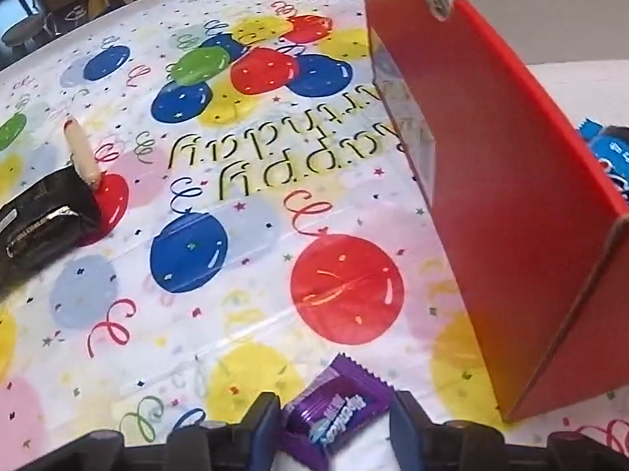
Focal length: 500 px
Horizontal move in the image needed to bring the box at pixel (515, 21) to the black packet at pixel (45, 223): left.
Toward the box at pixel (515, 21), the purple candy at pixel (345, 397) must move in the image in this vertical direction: up.
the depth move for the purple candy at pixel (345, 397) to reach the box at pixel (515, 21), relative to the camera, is farther
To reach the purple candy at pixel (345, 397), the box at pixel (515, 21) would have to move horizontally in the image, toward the left.
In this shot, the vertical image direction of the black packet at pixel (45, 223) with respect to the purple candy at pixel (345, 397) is up.
